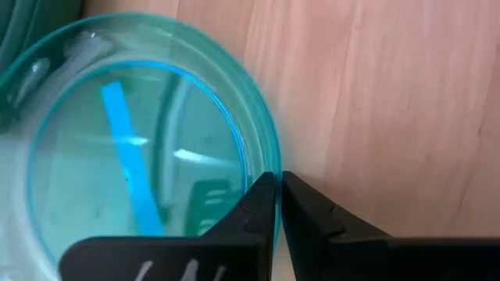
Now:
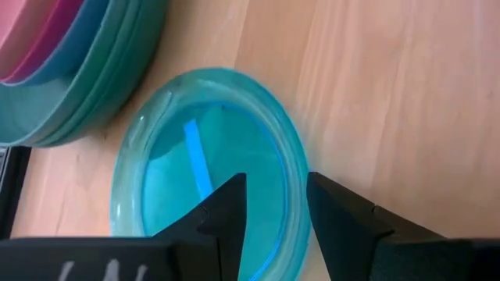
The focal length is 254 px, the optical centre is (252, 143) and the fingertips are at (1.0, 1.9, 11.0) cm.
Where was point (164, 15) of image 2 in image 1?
out of view
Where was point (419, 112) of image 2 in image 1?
[370, 100]
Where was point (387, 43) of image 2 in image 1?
[335, 25]
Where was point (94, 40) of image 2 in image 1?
out of view
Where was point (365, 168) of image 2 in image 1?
[316, 158]
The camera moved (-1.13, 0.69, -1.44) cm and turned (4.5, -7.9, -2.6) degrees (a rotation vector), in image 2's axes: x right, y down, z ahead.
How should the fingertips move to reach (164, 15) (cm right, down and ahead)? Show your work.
Match in image 1: out of view, so can't triangulate
Estimated depth ≈ 19.9 cm
Right of the camera = (x - centre x) · depth / focal length = (164 - 252) · 19.9 / 254 = -6.9 cm
Down from the camera = (y - centre y) · depth / focal length = (15 - 143) · 19.9 / 254 = -10.0 cm
From the fingertips = (right, down, depth) - fingertips = (-6.9, -10.0, 19.9) - (1.0, 1.9, 11.0) = (-7.9, -11.9, 8.9) cm
Would closing now pinch that exact spot? no
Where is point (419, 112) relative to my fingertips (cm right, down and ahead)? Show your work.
Match in image 1: (370, 100)
Lens distortion: small, but the point shifts too little to triangulate reliably
Estimated depth ≈ 11.3 cm
Right of the camera ≈ 7.6 cm
Down from the camera ≈ -1.4 cm
From the fingertips = (right, down, depth) - fingertips = (7.6, -1.4, 11.3) - (1.0, 1.9, 11.0) = (6.6, -3.3, 0.3) cm
Would closing now pinch that exact spot? no
